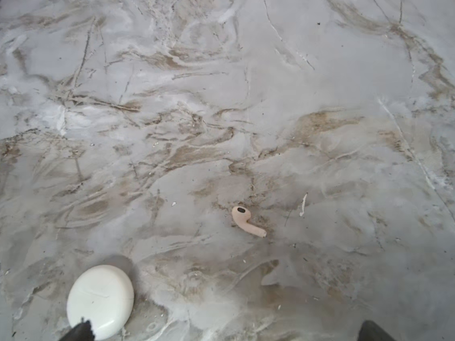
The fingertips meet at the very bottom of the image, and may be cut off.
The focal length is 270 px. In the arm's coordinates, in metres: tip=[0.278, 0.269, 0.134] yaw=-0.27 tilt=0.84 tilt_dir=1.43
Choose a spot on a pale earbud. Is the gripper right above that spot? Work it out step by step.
Pale earbud: pixel (241, 214)
Going straight down, the gripper lands at: (244, 312)
Offset right in the image ~ 0.000 m
Offset up in the image ~ 0.068 m
Image right, in the arm's axes = (cos(yaw), sin(yaw)) = (cos(-0.27), sin(-0.27)) = (0.964, -0.267)
Image up, in the arm's axes = (-sin(yaw), cos(yaw)) = (0.267, 0.964)
Move = offset right * image right + offset up * image up = 0.000 * (0.964, -0.267) + 0.068 * (0.267, 0.964) = (0.018, 0.066) m
Target = tip + move = (0.278, 0.269) + (0.018, 0.066) = (0.296, 0.335) m
Length of the move = sqrt(0.018**2 + 0.066**2) = 0.068 m
Lined up (within 0.02 m)? 0.068 >= 0.02, so no
